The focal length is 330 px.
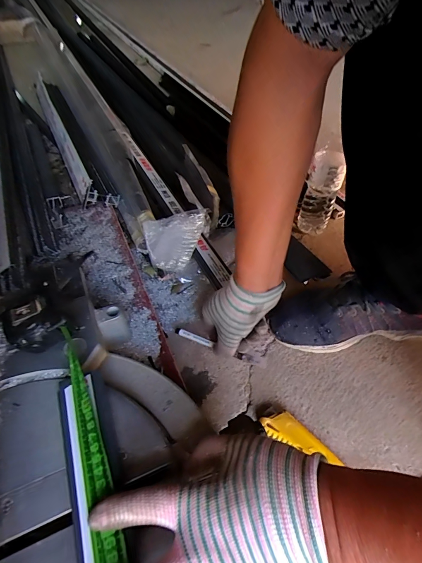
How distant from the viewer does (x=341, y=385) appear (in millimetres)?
473

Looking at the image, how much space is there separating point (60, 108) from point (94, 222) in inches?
21.28

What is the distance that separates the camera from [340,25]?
0.230m

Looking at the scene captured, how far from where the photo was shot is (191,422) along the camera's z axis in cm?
34.1

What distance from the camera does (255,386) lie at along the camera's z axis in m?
0.468

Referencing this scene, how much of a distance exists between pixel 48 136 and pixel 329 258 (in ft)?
2.832

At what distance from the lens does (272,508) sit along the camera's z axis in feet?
0.736

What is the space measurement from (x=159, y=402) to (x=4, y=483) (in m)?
0.151

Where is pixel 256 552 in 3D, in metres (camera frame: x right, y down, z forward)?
(0.030, 0.178, 0.215)

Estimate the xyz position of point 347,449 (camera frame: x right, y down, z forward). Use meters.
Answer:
(0.172, 0.211, 0.411)

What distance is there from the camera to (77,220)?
2.150 feet

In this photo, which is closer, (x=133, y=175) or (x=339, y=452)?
(x=339, y=452)

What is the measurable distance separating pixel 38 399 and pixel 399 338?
1.685 ft

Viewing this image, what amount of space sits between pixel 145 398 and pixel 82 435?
7.8cm

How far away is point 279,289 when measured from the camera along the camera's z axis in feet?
1.331

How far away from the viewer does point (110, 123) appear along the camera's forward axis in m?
0.856

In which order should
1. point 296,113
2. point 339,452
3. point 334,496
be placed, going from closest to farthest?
point 334,496
point 296,113
point 339,452

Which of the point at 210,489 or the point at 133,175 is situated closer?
the point at 210,489

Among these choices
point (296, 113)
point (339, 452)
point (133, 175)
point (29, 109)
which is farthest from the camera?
point (29, 109)

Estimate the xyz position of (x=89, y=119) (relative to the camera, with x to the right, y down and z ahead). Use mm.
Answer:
(-324, -433, 873)

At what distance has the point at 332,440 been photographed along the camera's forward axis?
1.377 ft

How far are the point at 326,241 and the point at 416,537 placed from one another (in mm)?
586

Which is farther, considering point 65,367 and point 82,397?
point 65,367
